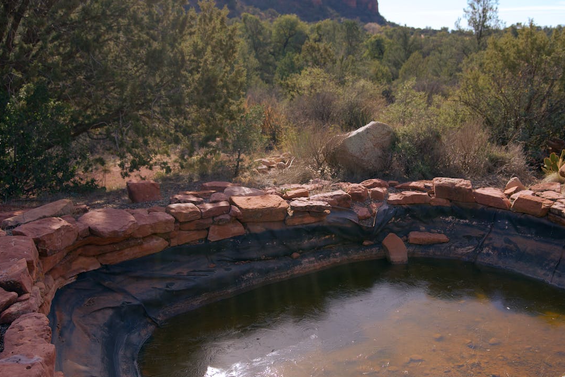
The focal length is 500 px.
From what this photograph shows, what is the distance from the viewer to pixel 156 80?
7425 mm

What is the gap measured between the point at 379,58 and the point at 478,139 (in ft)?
58.5

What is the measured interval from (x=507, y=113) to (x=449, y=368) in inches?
274

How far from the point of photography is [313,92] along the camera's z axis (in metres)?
11.4

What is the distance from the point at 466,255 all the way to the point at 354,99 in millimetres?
5088

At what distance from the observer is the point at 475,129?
8.58 m

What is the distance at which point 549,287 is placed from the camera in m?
5.82

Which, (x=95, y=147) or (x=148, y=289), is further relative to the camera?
(x=95, y=147)

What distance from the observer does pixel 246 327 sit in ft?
17.5

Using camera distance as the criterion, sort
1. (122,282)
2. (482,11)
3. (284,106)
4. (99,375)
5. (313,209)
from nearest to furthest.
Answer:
(99,375) < (122,282) < (313,209) < (284,106) < (482,11)

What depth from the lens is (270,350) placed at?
487 cm

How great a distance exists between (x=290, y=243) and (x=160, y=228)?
1.69 meters

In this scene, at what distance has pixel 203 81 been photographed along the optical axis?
7725 millimetres

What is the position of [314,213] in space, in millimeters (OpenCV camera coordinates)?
(445, 334, 6607)

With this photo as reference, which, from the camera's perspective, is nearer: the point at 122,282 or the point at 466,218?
the point at 122,282

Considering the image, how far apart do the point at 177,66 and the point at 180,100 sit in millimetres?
499

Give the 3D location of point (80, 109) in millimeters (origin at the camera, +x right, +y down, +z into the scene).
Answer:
(-2791, -1086, 7309)

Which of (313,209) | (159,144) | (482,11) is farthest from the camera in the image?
(482,11)

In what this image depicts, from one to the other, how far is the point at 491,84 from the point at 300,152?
14.1 feet

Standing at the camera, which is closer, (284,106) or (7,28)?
(7,28)

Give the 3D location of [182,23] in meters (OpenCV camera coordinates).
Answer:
(-1.46, -2.44, 7.76)

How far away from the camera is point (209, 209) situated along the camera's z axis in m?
6.08

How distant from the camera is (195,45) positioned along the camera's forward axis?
7883 millimetres
